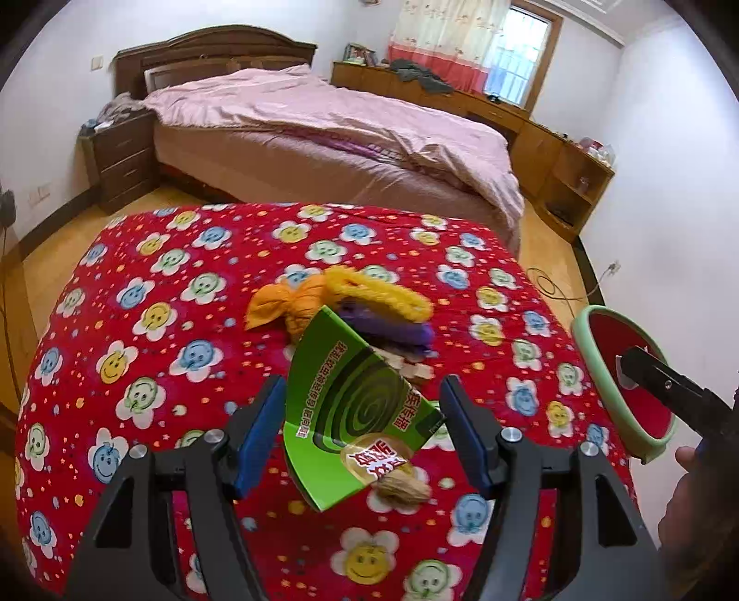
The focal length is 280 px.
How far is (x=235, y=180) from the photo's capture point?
3.397 ft

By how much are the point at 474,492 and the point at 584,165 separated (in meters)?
2.863

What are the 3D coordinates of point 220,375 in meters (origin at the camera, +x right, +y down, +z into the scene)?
(-0.098, 0.047, 0.170)

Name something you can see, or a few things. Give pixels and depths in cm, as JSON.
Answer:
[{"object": "bed", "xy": [324, 139], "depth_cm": 85.6}, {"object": "torn carton", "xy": [351, 407], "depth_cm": 10.5}, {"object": "peanut", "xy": [404, 490], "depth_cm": 13.5}]

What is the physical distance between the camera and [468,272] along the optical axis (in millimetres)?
308

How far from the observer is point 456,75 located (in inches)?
90.26

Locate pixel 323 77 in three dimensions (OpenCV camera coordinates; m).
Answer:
(-0.503, -2.680, 2.518)

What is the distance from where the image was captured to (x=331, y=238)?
0.973 ft

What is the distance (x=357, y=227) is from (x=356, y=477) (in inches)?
10.90

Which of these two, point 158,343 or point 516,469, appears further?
point 158,343

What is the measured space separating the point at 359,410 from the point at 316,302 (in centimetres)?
11.0

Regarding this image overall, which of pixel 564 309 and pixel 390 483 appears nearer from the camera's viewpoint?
pixel 390 483

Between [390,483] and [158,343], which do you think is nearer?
[390,483]

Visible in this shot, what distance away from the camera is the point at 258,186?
100.8 cm

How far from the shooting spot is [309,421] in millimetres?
108

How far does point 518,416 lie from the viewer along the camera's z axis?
0.193 m

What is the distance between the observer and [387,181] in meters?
0.818

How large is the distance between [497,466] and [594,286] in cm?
202.3
